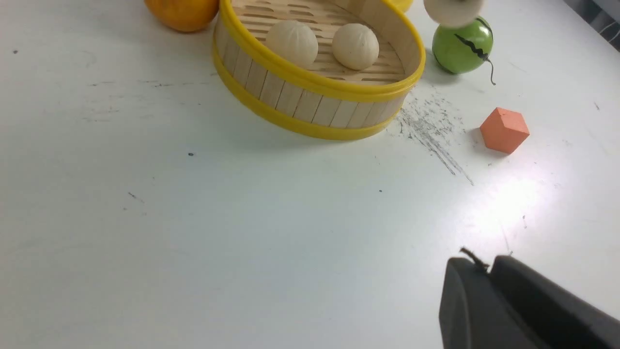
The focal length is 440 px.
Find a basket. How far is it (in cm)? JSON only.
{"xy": [330, 102], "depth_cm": 40.7}
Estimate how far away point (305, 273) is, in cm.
34.3
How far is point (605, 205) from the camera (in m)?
0.53
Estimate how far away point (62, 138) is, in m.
0.35
